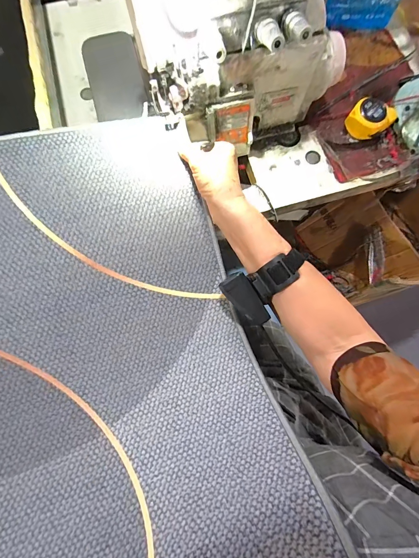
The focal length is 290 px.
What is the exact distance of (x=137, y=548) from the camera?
0.272m

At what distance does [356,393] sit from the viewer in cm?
28.1

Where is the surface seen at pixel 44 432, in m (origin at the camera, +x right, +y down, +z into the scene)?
(-0.185, 0.172, 0.329)

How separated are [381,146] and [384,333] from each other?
893 millimetres

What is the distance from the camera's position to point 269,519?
0.236 meters

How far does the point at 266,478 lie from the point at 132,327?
0.215 metres

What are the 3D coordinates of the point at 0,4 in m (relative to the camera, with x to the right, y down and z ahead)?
(-0.309, -0.406, 0.433)

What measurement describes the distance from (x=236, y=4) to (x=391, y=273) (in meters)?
0.592

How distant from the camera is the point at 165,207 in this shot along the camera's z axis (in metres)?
0.374

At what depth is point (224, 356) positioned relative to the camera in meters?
0.377

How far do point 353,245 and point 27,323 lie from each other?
0.663 m

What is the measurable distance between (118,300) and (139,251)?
0.217 ft

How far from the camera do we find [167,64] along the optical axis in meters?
0.347

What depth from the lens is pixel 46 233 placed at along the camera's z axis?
0.342 meters

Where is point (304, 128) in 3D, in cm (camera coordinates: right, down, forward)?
(17.0, -27.1, 52.7)

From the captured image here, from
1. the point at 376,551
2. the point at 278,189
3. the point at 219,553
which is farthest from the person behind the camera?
the point at 278,189

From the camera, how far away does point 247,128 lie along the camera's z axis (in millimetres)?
454

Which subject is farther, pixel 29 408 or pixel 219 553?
pixel 29 408

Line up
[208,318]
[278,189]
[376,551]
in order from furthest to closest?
[278,189]
[208,318]
[376,551]

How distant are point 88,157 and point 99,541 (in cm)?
42.1

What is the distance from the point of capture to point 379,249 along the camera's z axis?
2.008 feet

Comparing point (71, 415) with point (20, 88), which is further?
point (20, 88)

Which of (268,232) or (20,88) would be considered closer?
(268,232)
